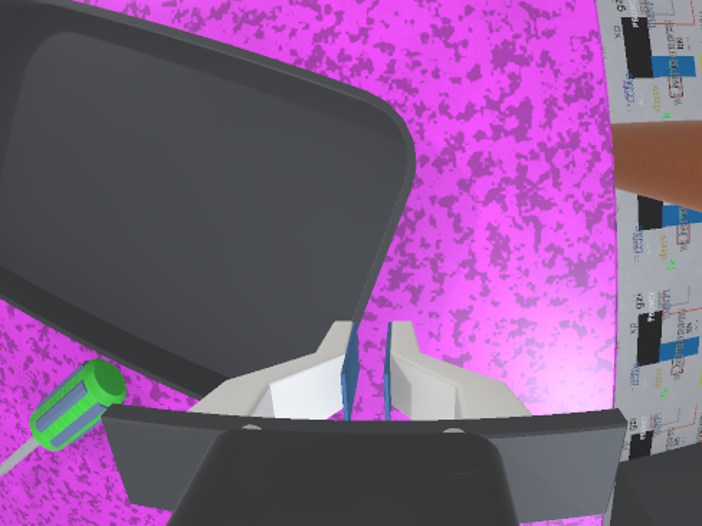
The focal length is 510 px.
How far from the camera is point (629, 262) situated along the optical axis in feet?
3.162

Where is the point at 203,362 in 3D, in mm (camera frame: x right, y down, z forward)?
(-62, 42, 206)

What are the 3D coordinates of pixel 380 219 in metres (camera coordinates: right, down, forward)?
(0.011, -0.016, 0.184)

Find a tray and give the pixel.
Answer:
[166,190]

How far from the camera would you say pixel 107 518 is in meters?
0.243

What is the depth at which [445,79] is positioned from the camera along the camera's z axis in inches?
6.79

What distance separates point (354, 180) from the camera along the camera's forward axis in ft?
0.596

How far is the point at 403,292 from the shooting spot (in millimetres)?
193

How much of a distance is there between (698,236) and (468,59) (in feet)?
3.415

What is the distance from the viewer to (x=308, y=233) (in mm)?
188

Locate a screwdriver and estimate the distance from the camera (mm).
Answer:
(72, 408), 197 mm

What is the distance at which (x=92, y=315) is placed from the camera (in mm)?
207

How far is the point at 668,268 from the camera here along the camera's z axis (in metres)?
0.957
